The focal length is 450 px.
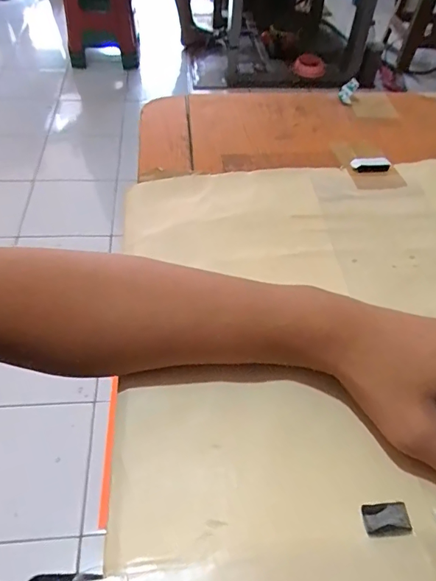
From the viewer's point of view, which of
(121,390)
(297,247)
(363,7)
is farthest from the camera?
(363,7)

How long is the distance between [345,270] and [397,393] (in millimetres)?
130

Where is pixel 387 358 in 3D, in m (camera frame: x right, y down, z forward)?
(0.086, 0.034, 0.228)

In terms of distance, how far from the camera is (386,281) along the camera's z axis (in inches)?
12.90

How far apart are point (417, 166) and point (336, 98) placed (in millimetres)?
138

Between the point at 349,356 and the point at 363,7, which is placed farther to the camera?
the point at 363,7

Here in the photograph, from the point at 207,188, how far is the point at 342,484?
257 millimetres

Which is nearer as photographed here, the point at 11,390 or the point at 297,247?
the point at 297,247

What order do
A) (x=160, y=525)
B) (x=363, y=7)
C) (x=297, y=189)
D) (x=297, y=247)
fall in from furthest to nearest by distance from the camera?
(x=363, y=7), (x=297, y=189), (x=297, y=247), (x=160, y=525)

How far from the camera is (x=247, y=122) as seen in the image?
467 mm

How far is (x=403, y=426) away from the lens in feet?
0.717

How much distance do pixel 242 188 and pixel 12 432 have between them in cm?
99.3

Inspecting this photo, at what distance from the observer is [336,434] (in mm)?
243

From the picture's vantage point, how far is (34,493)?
1032mm

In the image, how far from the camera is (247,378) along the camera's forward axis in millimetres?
268

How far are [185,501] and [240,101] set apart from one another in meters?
0.425

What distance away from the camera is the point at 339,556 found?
208 mm

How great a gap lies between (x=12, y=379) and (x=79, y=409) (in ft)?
0.607

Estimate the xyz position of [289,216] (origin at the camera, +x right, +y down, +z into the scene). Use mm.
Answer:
(58, -60, 364)

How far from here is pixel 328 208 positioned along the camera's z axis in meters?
0.376

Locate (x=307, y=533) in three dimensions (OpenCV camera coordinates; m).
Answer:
(0.043, 0.115, 0.214)

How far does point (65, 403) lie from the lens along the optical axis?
1.144 metres

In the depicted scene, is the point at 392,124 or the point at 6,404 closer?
the point at 392,124
